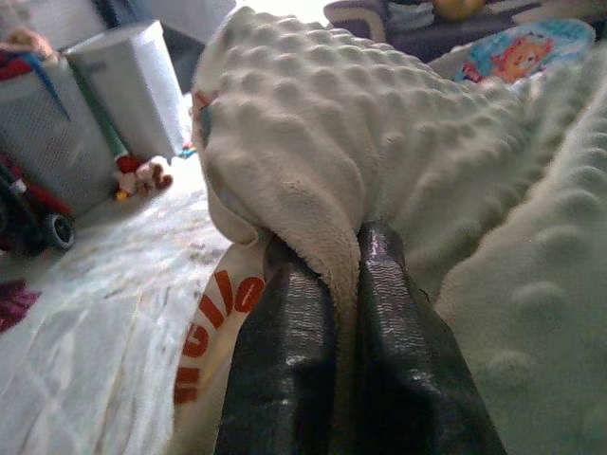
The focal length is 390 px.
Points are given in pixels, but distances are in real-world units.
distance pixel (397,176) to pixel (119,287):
51.3 inches
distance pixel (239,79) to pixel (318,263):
3.3 inches
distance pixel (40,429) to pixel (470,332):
45.7 inches
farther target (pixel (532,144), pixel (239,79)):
pixel (532,144)
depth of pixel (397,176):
4.5 inches
